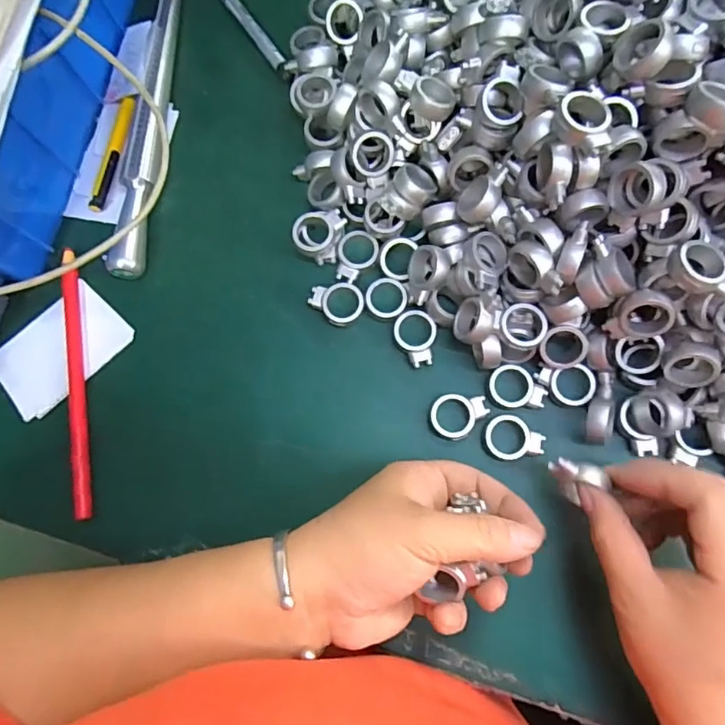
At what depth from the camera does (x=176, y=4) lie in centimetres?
36.8

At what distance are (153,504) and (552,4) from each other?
36.8 cm

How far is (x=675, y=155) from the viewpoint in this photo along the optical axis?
0.266m

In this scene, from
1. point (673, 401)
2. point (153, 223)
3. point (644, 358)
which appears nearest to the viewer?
point (673, 401)

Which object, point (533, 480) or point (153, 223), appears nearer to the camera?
point (533, 480)

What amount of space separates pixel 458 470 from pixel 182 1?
0.373 meters

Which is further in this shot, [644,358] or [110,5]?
[110,5]

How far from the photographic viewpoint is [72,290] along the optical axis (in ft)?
1.086

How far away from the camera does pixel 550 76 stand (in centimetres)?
27.7

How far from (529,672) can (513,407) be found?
14.4cm

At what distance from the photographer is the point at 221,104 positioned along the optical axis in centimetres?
36.2

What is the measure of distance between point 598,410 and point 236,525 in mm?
215

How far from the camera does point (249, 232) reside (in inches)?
13.32

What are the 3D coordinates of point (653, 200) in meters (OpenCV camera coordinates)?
(0.143, -0.079, 0.255)

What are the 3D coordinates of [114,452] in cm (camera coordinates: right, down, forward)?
(-15.3, 5.5, 32.1)

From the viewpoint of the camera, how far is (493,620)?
29.2 cm

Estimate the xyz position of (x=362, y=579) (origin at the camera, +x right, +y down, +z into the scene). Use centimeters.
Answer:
(0.0, 9.0, 21.6)

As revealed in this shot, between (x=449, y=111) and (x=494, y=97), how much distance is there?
0.086 feet

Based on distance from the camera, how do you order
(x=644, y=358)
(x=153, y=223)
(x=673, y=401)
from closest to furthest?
(x=673, y=401), (x=644, y=358), (x=153, y=223)

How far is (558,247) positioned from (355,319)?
0.402 feet

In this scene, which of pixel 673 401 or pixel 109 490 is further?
pixel 109 490

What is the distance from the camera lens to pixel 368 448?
31.5cm

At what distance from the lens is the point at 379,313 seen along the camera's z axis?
320 millimetres
